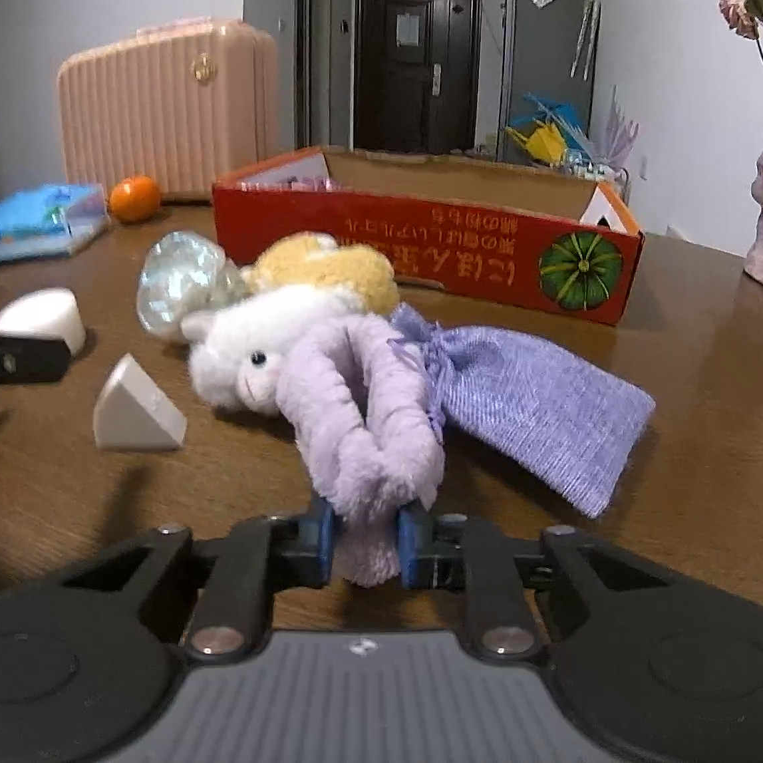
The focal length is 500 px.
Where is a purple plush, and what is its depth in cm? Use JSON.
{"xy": [380, 434], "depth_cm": 13.7}
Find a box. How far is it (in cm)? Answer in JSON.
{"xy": [517, 235], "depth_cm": 31.5}
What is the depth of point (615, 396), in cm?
19.9
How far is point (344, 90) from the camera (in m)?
4.15
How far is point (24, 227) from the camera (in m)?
0.42
